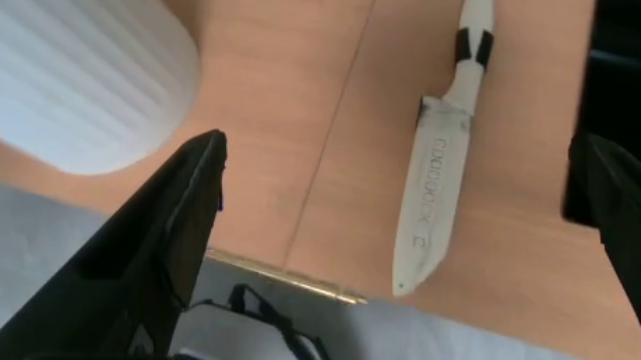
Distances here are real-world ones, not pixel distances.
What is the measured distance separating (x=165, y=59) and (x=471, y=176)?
0.859ft

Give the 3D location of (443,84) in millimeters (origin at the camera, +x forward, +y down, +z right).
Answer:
(388, -84, 109)

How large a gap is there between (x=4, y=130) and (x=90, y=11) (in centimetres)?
10.3

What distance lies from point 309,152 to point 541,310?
0.718 feet

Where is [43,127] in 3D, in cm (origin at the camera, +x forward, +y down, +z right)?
(32.5, -3.6, -18.6)

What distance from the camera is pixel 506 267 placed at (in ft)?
1.100

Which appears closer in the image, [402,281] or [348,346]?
[402,281]

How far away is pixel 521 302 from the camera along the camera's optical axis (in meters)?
0.327

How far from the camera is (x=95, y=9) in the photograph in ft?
0.946

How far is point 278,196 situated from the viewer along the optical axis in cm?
38.3

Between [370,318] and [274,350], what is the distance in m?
0.238

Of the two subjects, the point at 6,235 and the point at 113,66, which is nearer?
the point at 113,66

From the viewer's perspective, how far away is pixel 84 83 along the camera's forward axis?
307 millimetres

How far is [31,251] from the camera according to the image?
51.11 inches

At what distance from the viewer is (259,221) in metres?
0.380

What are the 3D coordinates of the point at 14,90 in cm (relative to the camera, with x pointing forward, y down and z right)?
(28.2, -5.3, -17.8)

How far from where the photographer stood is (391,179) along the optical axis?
37.1 cm

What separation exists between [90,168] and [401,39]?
291mm

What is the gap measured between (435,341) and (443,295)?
771mm

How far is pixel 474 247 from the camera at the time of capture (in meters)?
0.344

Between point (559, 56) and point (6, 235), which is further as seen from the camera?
point (6, 235)
